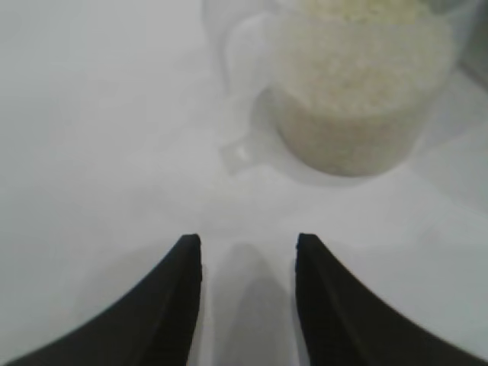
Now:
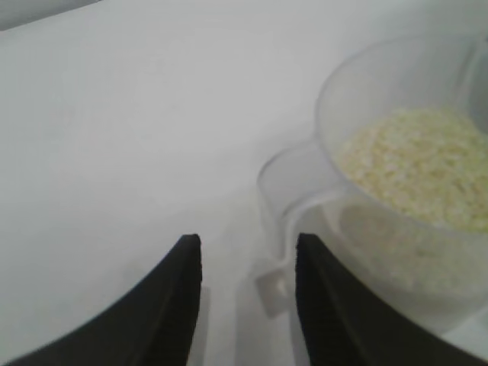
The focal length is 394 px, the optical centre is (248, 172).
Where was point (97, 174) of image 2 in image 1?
[70, 80]
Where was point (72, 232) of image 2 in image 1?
[49, 130]
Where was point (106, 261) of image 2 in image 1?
[84, 152]
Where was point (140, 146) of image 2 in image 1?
[110, 54]
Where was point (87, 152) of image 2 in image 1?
[59, 62]
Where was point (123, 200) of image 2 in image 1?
[97, 101]
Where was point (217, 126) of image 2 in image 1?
[184, 34]
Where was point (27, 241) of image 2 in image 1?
[8, 139]
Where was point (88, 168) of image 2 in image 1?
[60, 75]
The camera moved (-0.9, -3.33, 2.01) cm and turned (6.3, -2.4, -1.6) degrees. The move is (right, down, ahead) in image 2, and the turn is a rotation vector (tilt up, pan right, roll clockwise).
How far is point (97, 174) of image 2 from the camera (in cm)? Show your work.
In image 1: (70, 80)
Lens distortion: small
Without the rotation = (70, 80) rotated by (-6.3, 2.4, 1.6) degrees = (95, 121)
Shift in y = 121 - 174 = -53 px
Pixels from centre = 121 - 172 = -51 px
Depth = (focal length * move down - pixels from centre * move ahead) / shift = (394 * (-3.33) - (-51) * 2.01) / (-53) = (-1312.02 - (-102.51)) / (-53) = -1209.51 / (-53) = 22.8 cm
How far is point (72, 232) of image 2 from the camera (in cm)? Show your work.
In image 1: (49, 130)
Lens distortion: small
Without the rotation = (49, 130) rotated by (-6.3, 2.4, 1.6) degrees = (71, 169)
Shift in y = 169 - 232 = -63 px
Pixels from centre = 169 - 172 = -3 px
Depth = (focal length * move down - pixels from centre * move ahead) / shift = (394 * (-3.33) - (-3) * 2.01) / (-63) = (-1312.02 - (-6.03)) / (-63) = -1305.99 / (-63) = 20.7 cm
